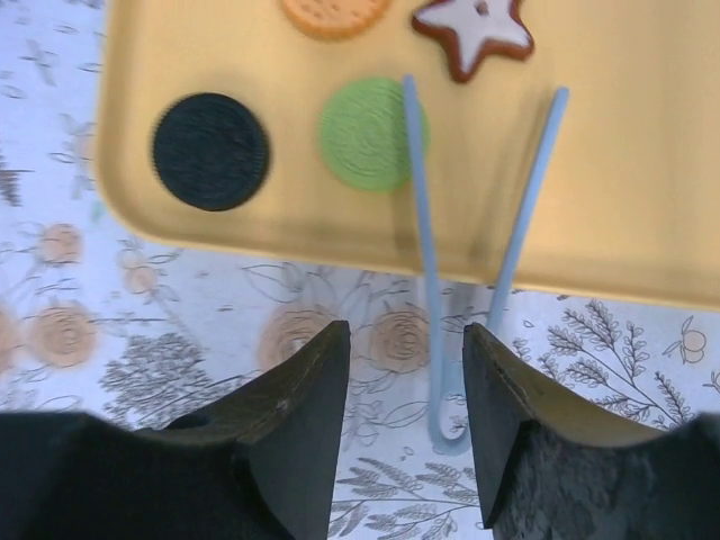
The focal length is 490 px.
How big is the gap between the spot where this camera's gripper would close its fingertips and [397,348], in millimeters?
56

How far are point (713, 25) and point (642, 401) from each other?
0.155 m

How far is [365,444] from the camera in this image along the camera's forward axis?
204 millimetres

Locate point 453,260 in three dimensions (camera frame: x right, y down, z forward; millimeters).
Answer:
(39, -4, 197)

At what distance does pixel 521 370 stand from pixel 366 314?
0.108 metres

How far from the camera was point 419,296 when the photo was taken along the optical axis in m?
0.201

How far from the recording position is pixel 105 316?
0.719ft

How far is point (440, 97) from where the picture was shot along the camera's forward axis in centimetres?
19.7

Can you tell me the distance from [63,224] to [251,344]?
0.097 metres

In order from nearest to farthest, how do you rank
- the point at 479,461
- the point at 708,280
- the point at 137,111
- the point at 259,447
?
the point at 259,447
the point at 479,461
the point at 708,280
the point at 137,111

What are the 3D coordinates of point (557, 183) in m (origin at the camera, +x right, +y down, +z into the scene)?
(0.080, -0.035, 0.191)

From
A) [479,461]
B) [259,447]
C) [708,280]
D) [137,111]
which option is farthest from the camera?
[137,111]

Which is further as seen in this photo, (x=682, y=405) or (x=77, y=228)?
(x=77, y=228)

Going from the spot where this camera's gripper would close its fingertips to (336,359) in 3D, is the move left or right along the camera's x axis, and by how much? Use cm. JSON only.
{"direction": "left", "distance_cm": 2.0}

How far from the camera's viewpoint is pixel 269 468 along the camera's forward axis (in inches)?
2.68

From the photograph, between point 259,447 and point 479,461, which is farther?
point 479,461

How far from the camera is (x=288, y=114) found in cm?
20.5

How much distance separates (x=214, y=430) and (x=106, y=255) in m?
0.174

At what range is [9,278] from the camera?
22.5cm

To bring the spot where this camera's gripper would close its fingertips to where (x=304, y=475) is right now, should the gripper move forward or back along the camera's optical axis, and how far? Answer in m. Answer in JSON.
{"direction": "back", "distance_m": 0.060}

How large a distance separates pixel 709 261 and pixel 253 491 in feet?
0.652

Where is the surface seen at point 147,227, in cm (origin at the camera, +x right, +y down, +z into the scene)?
(-8.6, -1.7, 20.8)

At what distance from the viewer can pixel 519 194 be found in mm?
193

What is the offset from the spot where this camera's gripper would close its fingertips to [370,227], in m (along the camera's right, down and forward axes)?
(-0.009, -0.037, 0.053)

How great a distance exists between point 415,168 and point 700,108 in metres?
0.118

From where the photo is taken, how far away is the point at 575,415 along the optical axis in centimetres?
7.6
